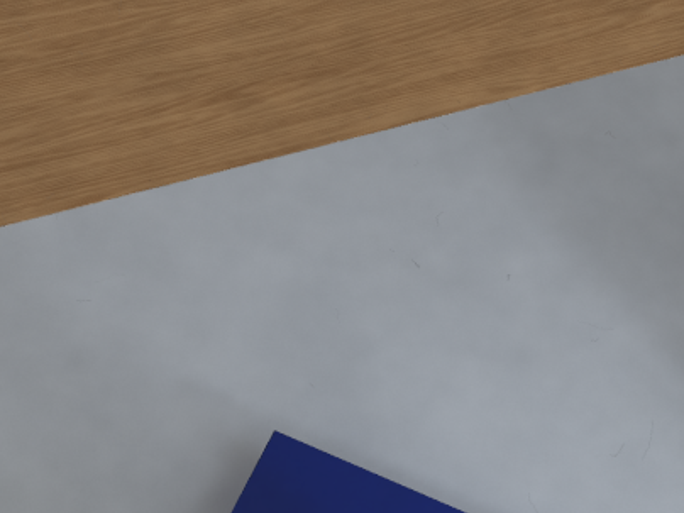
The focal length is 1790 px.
Quick one: depth of pixel column 100, row 479? Answer: The depth is 72.7 centimeters.
How far into the scene is pixel column 378, row 446, counting from the camera? Answer: Roughly 75.1 centimeters from the viewpoint.
Estimate how far from the lens pixel column 58, row 407 is. Answer: Roughly 74.4 centimeters from the viewpoint.
How much farther away does pixel column 496, row 78 sit than pixel column 391, row 491? Answer: Depth difference is 141.1 centimeters.
How far does pixel column 669, row 341 sit from pixel column 259, row 400? Answer: Close to 18.7 centimeters.
If I'm looking through this camera, how far away is pixel column 669, row 341? Answer: I'd estimate 80.0 centimeters.
